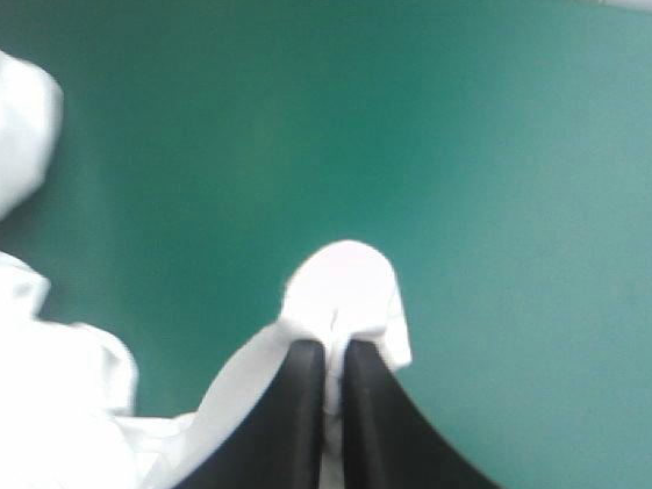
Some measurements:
Quick one: depth of the surface at [608, 2]? No need to be exact. ~0.35 m
Quick one: depth of the surface at [492, 329]? No need to be exact. ~0.32 m
Quick one: depth of the surface at [412, 321]? No need to be exact. ~0.33 m
